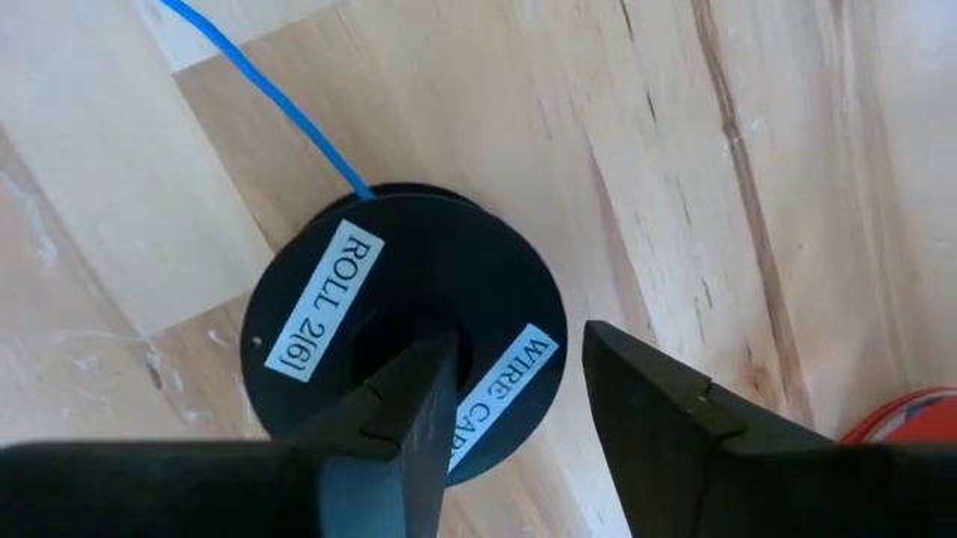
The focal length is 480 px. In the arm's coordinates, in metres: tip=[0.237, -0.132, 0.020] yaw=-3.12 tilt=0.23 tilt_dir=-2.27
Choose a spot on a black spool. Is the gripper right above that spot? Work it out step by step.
Black spool: at (404, 329)
Spot straight below the gripper: (523, 345)
Error right in the image ~ -0.027 m
Error up in the image ~ 0.007 m
Image right, in the arm's axes = (cos(yaw), sin(yaw)) = (cos(-3.12), sin(-3.12)) = (-1.000, -0.022)
Image up, in the arm's axes = (-sin(yaw), cos(yaw)) = (0.022, -1.000)
Move = error right * image right + error up * image up = -0.027 * (-1.000, -0.022) + 0.007 * (0.022, -1.000) = (0.027, -0.006) m
Target = tip + move = (0.237, -0.132) + (0.027, -0.006) = (0.264, -0.138) m
Distance to move = sqrt(0.027**2 + (-0.006)**2) = 0.028 m
Lined up (within 0.02 m)? 0.028 >= 0.02, so no
